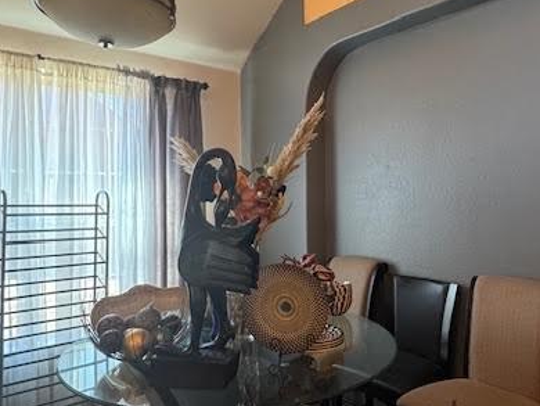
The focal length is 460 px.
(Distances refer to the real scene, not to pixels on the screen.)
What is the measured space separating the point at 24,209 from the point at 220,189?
5.85 feet

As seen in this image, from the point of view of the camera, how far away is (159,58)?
137 inches

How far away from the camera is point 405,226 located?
2669mm

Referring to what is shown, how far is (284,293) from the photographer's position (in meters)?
1.58

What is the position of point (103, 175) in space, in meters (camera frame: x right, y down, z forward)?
(-1.11, -0.19, 3.15)

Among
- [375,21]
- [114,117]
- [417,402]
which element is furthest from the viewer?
[114,117]

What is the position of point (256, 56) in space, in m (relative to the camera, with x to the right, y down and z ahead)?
(-0.10, -1.15, 3.55)

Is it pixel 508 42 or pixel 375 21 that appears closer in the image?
pixel 508 42

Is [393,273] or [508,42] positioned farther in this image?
[393,273]

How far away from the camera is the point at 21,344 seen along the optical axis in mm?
2866

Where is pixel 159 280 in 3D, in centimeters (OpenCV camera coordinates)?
(-78, 55, 337)

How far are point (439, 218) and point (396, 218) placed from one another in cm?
29

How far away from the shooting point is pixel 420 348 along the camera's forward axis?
94.0 inches

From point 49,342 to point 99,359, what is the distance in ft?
4.42

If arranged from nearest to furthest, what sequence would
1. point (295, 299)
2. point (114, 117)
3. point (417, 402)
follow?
1. point (295, 299)
2. point (417, 402)
3. point (114, 117)

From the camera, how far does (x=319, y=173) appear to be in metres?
3.17

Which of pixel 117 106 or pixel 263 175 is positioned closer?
pixel 263 175

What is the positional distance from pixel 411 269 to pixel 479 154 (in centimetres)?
77

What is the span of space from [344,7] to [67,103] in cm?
186

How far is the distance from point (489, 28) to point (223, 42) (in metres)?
1.90

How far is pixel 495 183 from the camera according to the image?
2.23 meters

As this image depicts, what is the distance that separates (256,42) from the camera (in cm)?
350

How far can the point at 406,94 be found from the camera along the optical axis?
104 inches
